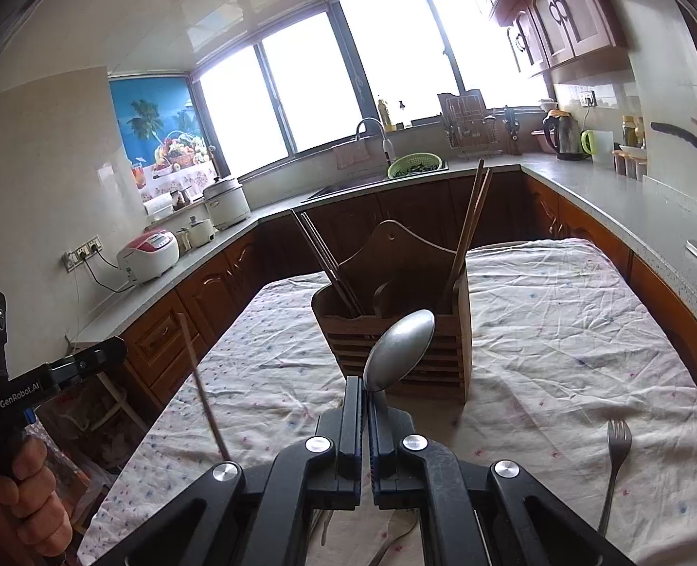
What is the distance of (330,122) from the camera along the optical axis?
1.981m

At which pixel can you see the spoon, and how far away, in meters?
[401,343], 0.103 meters

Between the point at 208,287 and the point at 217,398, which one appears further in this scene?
the point at 208,287

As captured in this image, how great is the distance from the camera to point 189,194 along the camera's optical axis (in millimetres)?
1943

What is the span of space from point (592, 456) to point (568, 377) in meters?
0.104

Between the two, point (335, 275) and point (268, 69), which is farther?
point (268, 69)

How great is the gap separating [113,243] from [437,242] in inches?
67.90

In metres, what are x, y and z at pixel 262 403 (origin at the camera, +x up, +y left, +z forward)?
(-0.162, 0.119, 0.372)

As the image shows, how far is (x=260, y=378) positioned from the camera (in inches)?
16.74

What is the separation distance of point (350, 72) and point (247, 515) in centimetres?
229.3

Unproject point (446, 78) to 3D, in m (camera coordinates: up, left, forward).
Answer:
(1.392, -0.631, 1.595)

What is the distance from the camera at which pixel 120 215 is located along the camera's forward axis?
130.9 centimetres

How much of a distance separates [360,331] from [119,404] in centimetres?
116.7

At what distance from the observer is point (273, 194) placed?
7.153 ft

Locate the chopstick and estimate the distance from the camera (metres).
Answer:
(202, 392), 0.426 metres

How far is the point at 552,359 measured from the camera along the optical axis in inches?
11.13

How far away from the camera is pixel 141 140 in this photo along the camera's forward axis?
1538 mm

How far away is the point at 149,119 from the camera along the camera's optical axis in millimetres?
1581

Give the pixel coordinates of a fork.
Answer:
(615, 470)

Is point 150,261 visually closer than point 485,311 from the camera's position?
No

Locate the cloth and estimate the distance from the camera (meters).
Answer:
(573, 338), 0.293 meters
